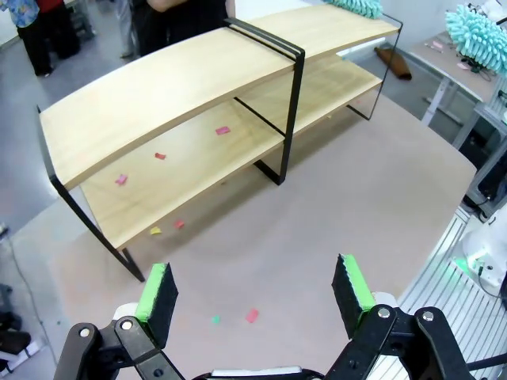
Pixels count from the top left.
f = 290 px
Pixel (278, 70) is 13.5 inches above the table.
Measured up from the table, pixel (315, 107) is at 6.2 inches.
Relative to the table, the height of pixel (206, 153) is 6.4 inches.
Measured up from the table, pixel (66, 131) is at 13.4 inches.
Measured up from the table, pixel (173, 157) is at 6.4 inches.
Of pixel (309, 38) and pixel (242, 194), pixel (309, 38) is higher.
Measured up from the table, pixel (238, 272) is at 0.0 inches.
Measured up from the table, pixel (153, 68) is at 13.5 inches.
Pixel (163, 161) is 6.4 inches above the table.
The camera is 22.9 inches above the table.
